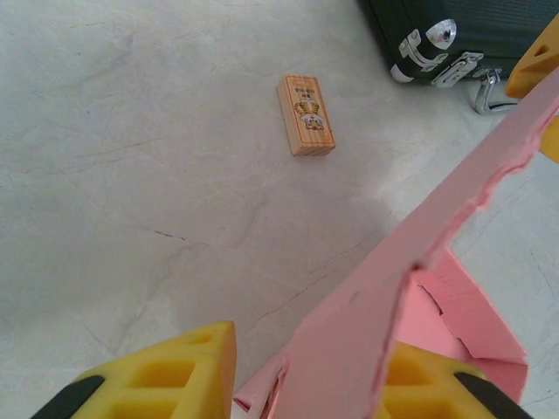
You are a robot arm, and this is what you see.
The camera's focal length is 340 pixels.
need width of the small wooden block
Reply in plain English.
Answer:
Edge to edge, the small wooden block spans 3.2 cm.
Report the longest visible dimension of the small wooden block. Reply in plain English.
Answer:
Based on the photo, the length of the small wooden block is estimated at 6.2 cm.
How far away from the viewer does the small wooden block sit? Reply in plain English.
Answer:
The small wooden block lies at roughly 24.1 cm from the camera.
